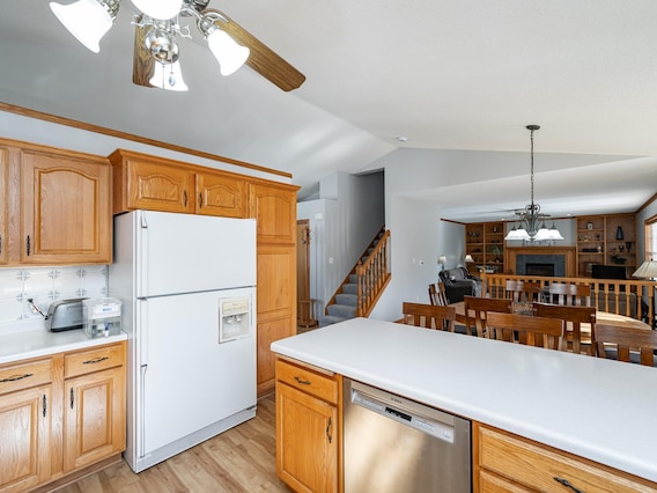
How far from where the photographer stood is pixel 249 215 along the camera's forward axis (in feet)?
9.97

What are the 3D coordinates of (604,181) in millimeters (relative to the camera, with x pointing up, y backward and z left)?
(945, -4454, -3992)

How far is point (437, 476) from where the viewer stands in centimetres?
122

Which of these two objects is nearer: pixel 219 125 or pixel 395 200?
pixel 219 125

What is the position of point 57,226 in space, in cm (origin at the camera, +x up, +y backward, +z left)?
(14, -228, 183)

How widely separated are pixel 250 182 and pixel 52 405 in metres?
2.08

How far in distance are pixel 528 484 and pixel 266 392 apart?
2.62m

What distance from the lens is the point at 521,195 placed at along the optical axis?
568 cm

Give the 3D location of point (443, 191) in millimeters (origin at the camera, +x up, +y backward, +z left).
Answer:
(974, -5601, -2050)

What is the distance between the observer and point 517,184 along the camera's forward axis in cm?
485

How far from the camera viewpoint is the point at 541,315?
261 centimetres

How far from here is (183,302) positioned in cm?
243

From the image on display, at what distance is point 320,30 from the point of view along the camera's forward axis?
172cm

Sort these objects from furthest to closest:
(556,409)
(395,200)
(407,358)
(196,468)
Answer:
(395,200), (196,468), (407,358), (556,409)

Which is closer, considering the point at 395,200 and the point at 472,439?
the point at 472,439

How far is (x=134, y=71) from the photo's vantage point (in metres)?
1.60

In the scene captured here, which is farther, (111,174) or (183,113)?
(183,113)

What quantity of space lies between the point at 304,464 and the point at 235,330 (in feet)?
4.33

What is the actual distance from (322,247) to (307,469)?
460 centimetres

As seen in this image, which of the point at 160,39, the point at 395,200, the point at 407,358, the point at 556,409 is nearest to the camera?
the point at 556,409

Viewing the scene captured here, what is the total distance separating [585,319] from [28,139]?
4.43 m

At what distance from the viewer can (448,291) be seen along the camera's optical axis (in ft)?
23.1

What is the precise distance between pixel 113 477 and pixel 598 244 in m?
11.6
